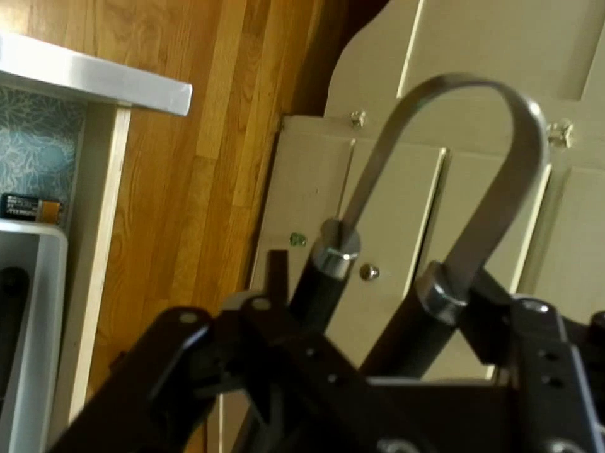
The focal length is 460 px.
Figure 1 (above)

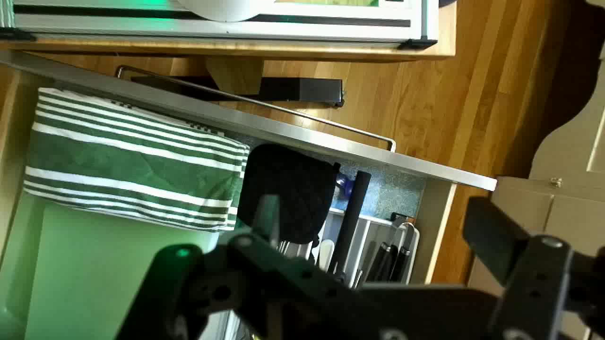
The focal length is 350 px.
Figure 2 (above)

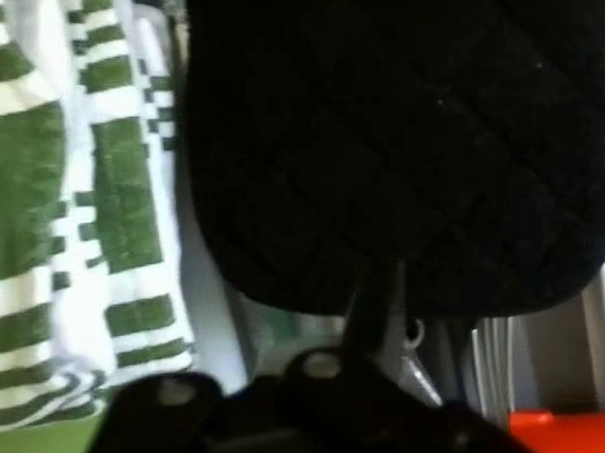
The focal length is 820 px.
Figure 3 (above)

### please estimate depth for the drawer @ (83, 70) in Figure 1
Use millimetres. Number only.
260

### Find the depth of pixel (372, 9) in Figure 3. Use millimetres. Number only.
294

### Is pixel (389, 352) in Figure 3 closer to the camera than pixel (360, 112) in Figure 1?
yes

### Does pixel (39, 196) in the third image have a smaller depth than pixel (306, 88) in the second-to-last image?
yes

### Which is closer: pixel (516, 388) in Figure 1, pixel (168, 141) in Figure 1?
pixel (516, 388) in Figure 1

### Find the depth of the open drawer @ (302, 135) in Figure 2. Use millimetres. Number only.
560

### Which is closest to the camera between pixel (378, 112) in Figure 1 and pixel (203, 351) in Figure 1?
pixel (203, 351) in Figure 1

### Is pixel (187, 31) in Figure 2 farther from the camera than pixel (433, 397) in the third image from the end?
yes

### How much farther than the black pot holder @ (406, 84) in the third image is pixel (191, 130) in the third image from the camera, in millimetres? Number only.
44

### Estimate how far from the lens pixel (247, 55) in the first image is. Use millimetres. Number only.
1093

